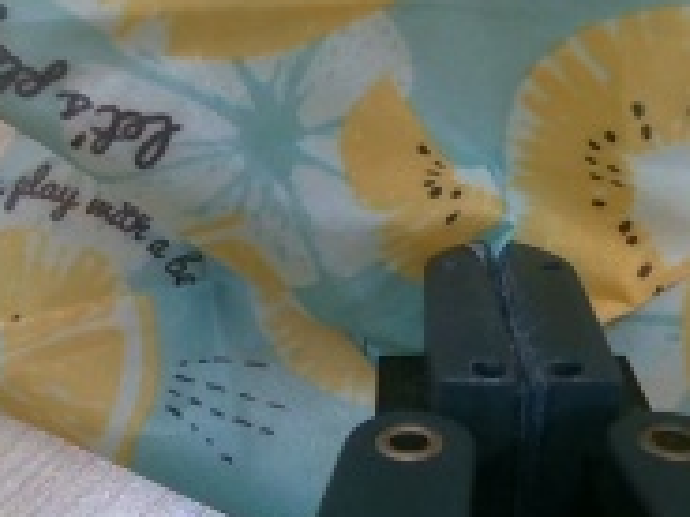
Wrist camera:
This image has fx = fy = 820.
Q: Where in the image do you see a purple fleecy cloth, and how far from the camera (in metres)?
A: purple fleecy cloth not visible
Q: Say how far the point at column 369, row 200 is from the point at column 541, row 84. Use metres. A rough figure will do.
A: 0.03
